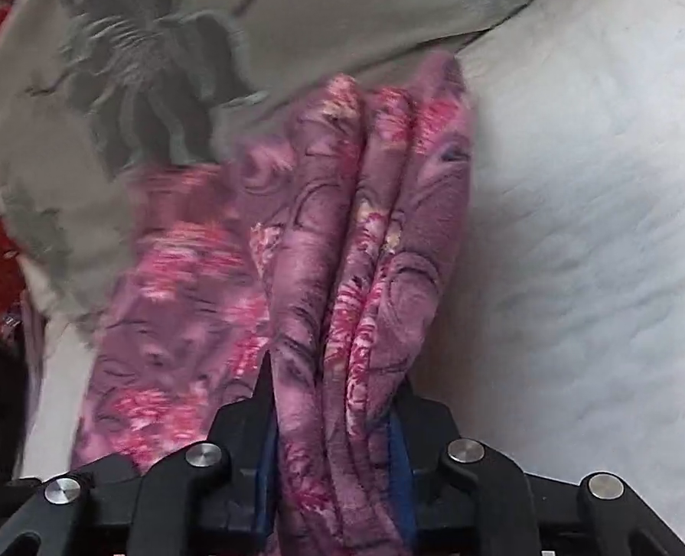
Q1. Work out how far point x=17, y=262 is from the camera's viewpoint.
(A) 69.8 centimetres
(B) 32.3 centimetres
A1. A

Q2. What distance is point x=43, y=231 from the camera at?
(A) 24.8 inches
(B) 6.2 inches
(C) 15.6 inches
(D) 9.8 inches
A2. C

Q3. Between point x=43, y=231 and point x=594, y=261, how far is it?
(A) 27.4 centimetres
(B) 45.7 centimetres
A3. B

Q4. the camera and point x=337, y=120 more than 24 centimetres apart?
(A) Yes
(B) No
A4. B

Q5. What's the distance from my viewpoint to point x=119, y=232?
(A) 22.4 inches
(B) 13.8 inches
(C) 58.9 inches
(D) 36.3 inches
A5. B

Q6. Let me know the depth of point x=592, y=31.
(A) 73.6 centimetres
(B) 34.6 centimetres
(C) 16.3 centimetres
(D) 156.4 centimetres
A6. C

